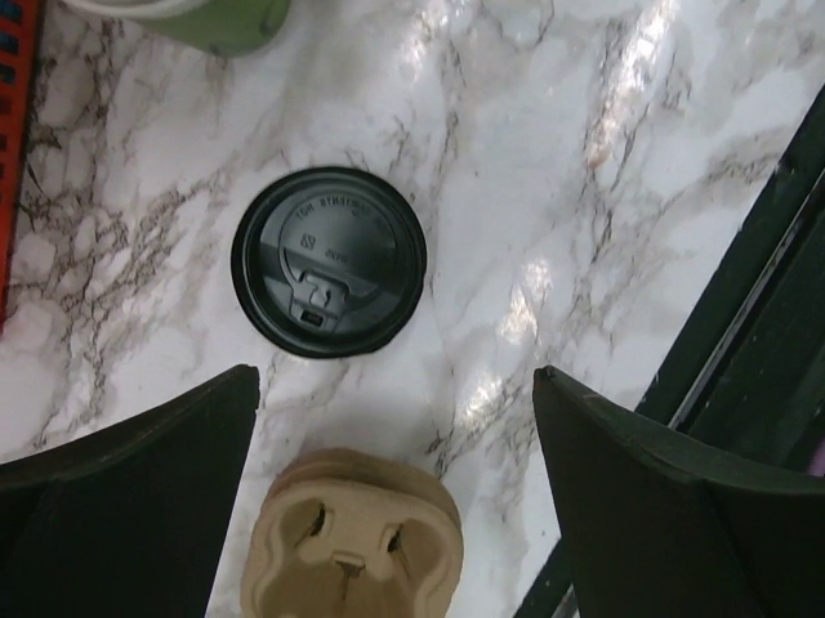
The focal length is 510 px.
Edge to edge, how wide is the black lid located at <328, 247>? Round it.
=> 9 cm.
